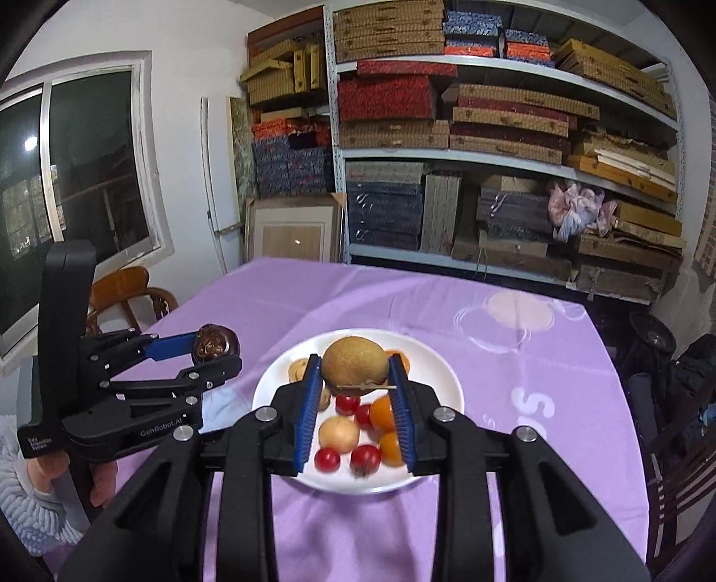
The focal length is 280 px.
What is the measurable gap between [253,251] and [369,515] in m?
1.596

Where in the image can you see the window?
(75, 178)

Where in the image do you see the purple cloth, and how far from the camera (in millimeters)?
(514,358), 387 millimeters

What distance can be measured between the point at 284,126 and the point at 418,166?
0.862m

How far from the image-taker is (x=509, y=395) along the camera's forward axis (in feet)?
1.070

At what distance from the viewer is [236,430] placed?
0.227 feet

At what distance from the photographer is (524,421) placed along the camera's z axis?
28.5 centimetres

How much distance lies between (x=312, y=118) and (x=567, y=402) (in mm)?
2000

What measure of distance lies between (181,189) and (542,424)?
65.49 inches

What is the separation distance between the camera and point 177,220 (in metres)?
1.217

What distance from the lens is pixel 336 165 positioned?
1.320m

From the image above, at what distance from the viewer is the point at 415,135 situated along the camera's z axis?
1.072 metres

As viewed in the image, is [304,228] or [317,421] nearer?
[317,421]

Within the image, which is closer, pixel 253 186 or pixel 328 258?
pixel 328 258

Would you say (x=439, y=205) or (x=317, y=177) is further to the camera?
(x=317, y=177)

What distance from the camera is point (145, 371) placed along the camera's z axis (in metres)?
0.389

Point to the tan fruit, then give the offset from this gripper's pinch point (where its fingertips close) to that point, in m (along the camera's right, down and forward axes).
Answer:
[355, 363], offset (-0.001, -0.009, -0.019)

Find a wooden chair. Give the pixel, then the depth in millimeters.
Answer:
(130,291), 825 millimeters

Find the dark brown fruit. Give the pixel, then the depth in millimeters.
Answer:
(215, 347), 194 millimeters

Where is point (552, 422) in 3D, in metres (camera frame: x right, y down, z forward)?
(0.269, 0.174, 0.270)

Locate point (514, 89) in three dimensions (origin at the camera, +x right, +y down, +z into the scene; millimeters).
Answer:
(732, -938, 827)

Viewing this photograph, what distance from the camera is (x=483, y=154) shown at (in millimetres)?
1005

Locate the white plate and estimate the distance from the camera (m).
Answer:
(447, 381), 0.330 m
